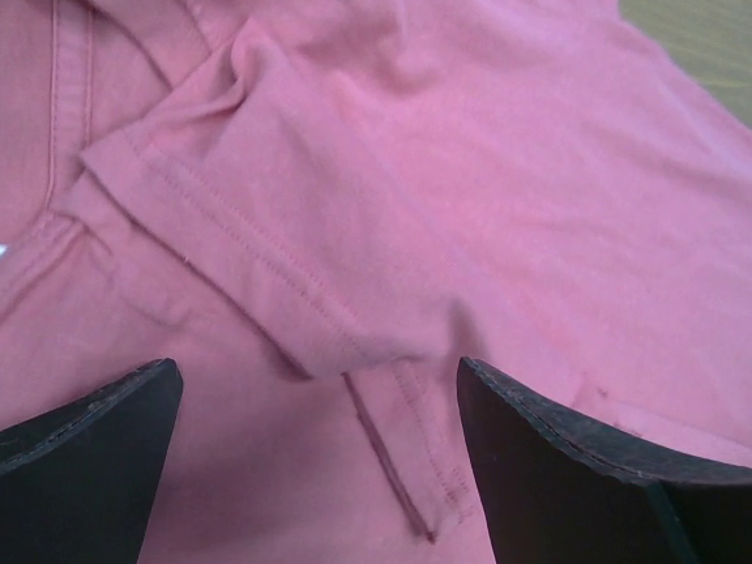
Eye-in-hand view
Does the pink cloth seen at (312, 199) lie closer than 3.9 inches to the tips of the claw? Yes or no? yes
